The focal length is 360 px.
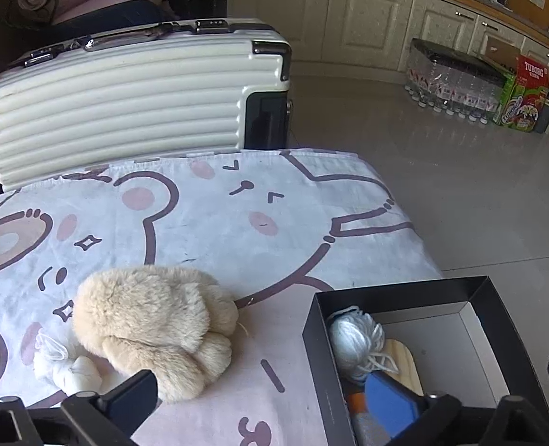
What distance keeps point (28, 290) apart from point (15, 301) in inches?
0.85

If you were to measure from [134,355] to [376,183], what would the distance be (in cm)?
42.2

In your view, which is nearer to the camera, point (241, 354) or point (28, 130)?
point (241, 354)

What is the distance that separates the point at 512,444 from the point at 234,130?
52.9 cm

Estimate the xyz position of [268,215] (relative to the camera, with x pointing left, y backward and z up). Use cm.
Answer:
(0.8, -45.3, 1.0)

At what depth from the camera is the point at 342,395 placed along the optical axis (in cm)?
22.2

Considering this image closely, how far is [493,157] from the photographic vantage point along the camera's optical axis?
1081 mm

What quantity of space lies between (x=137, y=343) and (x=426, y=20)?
1.558 m

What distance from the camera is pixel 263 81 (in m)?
0.490

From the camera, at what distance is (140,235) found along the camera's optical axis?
0.413 meters

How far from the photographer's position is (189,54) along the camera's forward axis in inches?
17.15

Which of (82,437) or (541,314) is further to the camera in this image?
(541,314)

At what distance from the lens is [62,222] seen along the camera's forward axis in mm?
423

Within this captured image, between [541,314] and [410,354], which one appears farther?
[541,314]

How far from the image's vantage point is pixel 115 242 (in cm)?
40.1

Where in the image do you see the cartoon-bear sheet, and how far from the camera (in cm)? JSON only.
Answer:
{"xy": [215, 212], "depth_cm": 44.9}

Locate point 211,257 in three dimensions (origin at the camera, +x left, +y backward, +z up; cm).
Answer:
(7.1, -39.3, -3.8)

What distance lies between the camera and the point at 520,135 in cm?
133.4
